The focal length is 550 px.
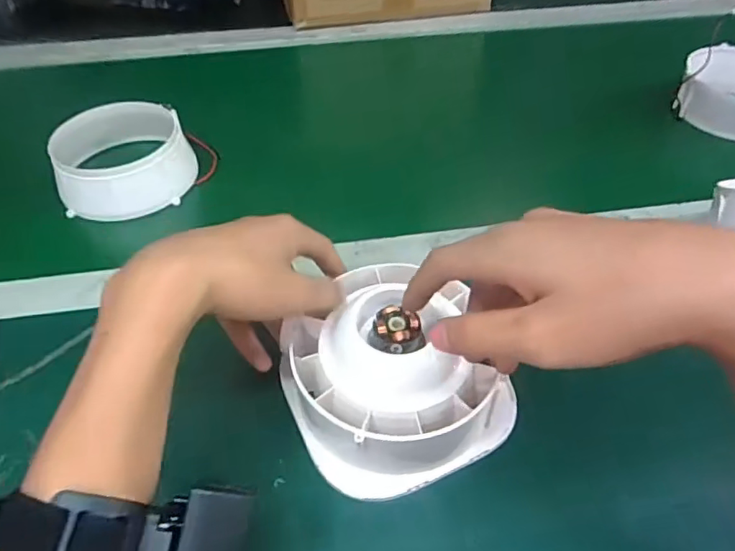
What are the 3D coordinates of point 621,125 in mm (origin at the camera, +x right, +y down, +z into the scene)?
(374, -221, 806)

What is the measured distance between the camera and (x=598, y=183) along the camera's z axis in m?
0.85

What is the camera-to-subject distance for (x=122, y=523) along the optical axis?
8.59 inches

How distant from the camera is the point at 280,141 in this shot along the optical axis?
0.86 m

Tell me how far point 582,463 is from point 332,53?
676mm

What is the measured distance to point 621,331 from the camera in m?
0.20

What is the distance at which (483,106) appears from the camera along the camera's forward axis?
87.1 centimetres

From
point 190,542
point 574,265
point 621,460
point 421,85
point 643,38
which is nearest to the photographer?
point 574,265

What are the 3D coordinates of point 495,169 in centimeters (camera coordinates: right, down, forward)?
(21.2, -17.5, 90.5)

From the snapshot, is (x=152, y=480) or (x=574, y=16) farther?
(x=574, y=16)

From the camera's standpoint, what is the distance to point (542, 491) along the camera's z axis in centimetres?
33.6

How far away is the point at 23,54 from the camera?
70.9cm

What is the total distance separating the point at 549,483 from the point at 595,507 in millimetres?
28

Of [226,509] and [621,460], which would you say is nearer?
[226,509]

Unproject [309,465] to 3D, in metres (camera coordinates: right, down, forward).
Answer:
(-0.035, 0.114, 0.337)

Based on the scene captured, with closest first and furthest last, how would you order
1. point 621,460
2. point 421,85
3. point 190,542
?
point 190,542, point 621,460, point 421,85

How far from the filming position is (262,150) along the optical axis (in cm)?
85.7

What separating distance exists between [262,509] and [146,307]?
142 mm

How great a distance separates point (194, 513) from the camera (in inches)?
9.53

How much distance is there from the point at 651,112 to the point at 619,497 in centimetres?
63.2

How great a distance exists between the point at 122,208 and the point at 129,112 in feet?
0.33

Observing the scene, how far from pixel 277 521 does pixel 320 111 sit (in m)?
0.67

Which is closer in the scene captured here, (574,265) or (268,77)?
(574,265)
